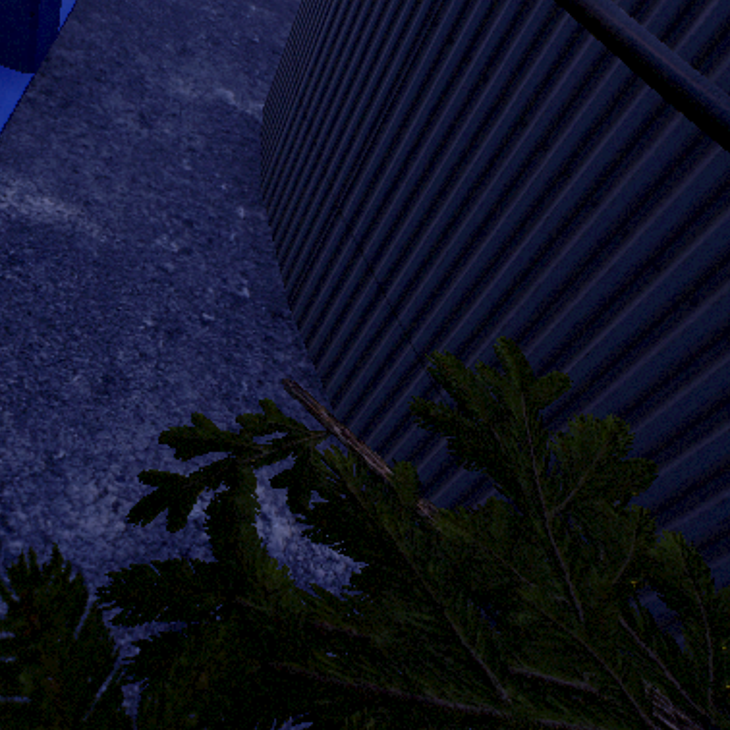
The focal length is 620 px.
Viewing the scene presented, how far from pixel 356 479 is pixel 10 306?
10.1 feet

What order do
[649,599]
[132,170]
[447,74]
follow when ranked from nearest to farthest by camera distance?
[649,599] → [447,74] → [132,170]

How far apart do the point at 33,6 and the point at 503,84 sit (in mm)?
4086

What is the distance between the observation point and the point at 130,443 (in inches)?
138

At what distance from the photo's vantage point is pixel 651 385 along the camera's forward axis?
2.49 metres

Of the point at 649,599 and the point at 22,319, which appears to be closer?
the point at 649,599

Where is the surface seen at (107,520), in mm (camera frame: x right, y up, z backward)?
(-1321, -788, -3182)

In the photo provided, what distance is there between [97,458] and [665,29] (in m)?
3.29

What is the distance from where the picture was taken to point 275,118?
5722mm

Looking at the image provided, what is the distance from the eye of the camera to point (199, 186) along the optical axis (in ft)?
17.3

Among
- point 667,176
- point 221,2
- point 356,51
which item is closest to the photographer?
point 667,176

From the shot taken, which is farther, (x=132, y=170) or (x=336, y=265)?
(x=132, y=170)

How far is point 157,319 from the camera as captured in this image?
4151 millimetres

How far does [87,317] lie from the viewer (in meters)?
3.92

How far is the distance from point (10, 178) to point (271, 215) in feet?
6.48

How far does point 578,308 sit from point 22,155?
4.21 m

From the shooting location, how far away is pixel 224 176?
552cm

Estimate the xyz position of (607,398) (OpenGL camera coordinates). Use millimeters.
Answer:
(1032, -137, -2649)

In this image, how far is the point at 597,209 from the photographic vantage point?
253cm

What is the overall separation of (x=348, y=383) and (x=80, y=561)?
1.89m

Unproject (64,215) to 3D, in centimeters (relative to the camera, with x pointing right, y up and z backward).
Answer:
(-216, 108, -438)

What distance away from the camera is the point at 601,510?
6.22 ft
